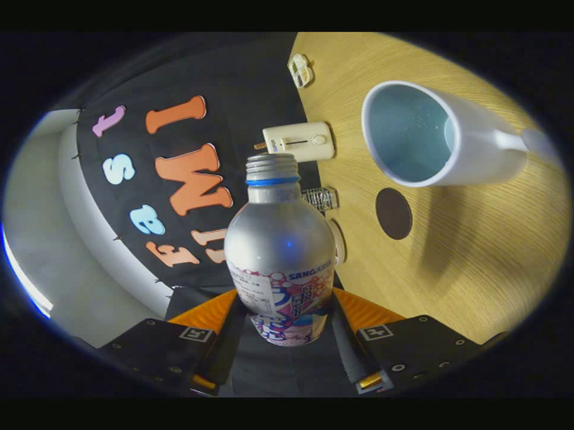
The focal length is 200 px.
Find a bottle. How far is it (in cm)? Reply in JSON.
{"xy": [279, 239], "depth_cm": 8.8}
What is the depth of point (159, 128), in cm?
61.1
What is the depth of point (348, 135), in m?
0.319
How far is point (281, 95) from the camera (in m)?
0.600
